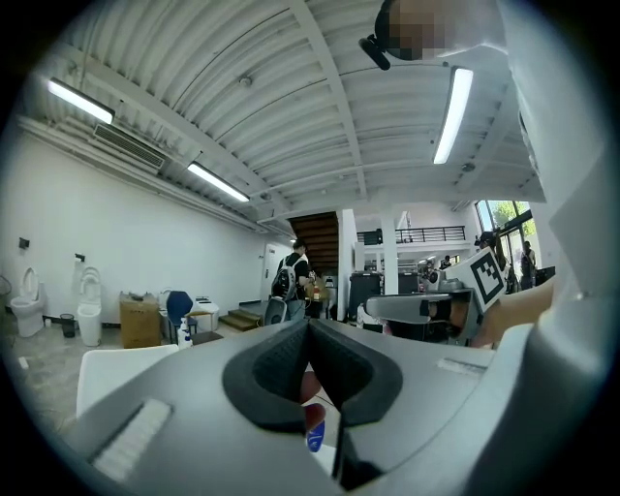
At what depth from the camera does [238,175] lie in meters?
2.013

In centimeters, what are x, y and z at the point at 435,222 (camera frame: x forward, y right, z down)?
(619.5, 662.2, -130.7)

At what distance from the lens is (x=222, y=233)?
3.416 metres

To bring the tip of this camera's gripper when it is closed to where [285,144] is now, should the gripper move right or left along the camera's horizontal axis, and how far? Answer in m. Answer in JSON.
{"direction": "left", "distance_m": 0.328}

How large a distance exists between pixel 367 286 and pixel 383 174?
2.005 m

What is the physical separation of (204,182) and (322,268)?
4141 millimetres

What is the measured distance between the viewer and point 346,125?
1.225 m

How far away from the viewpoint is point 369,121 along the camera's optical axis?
1288 millimetres

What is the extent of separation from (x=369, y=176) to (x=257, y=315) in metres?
3.805

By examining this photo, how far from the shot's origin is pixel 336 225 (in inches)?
144.41

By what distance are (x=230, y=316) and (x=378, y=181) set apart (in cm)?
444.4

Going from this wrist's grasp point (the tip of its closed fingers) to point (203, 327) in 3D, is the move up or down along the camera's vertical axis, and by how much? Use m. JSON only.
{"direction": "down", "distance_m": 1.580}

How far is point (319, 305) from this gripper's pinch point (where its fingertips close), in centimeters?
248.6

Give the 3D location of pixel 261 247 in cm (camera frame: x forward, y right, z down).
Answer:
(471.3, -159.7, 1.1)

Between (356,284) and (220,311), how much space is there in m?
3.296

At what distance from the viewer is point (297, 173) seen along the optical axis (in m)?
2.328

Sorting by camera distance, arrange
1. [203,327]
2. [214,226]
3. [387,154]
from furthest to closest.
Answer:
[214,226] → [203,327] → [387,154]

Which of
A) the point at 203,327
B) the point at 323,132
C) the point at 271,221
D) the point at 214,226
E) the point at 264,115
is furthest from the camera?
the point at 271,221

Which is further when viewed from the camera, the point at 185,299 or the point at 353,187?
the point at 353,187

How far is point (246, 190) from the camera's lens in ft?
9.132

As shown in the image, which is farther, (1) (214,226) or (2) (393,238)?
(1) (214,226)

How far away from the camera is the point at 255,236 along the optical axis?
14.760 ft

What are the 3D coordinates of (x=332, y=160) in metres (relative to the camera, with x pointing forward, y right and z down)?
(1.990, 0.355, -1.309)

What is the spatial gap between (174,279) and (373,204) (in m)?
4.224

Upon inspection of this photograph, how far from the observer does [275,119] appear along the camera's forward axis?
1.339 m

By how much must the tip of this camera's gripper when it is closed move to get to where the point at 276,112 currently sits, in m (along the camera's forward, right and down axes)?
(1.143, -0.367, -1.541)
